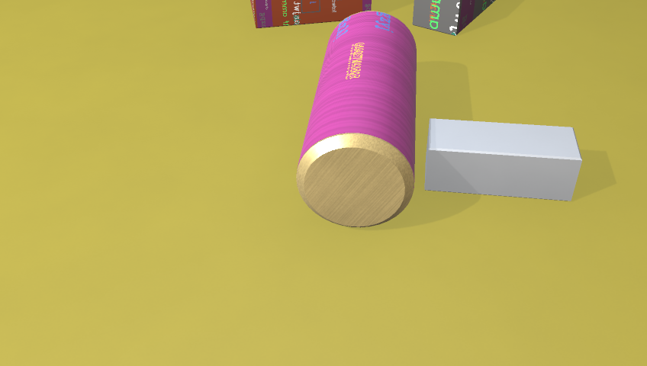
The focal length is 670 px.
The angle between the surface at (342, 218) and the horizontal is 90 degrees.
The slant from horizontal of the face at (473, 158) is 90 degrees.
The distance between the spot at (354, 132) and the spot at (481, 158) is 7.3cm.
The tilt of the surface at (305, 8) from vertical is 0 degrees.
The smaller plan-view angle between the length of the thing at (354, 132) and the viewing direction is 7 degrees.
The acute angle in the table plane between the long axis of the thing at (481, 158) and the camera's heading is 81 degrees.
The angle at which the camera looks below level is 38 degrees.
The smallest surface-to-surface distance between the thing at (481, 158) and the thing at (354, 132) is 0.6cm.
